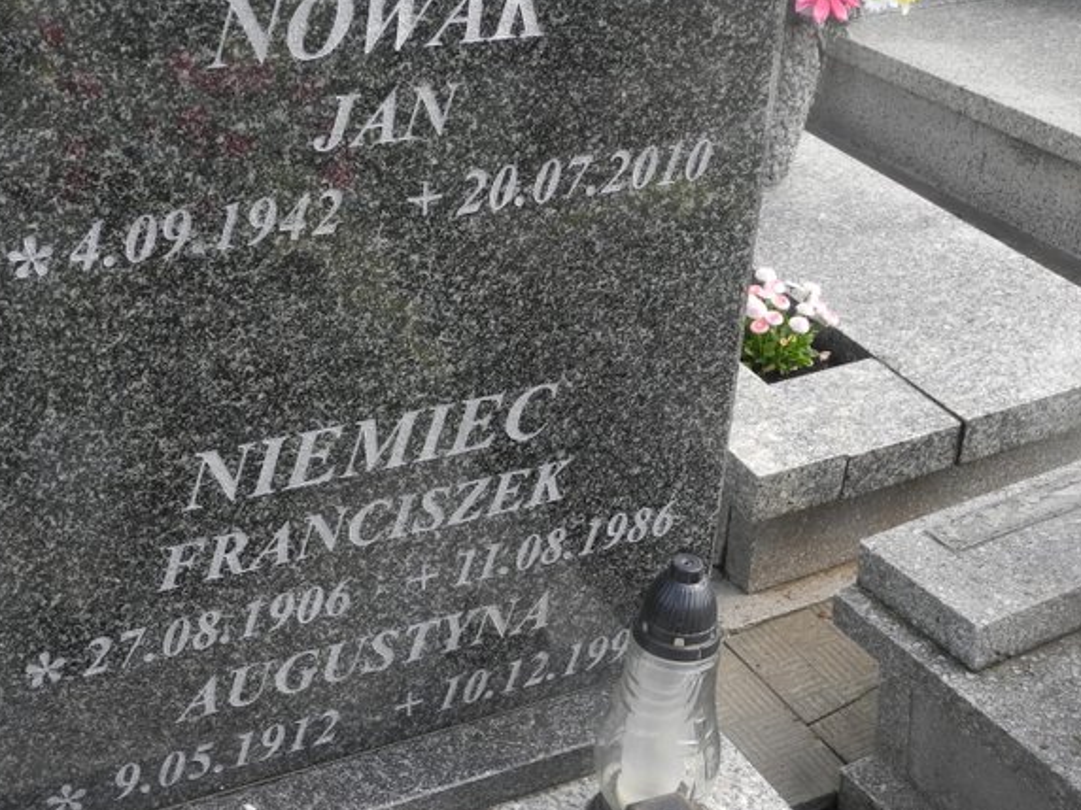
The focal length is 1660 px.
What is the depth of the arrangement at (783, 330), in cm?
250.0
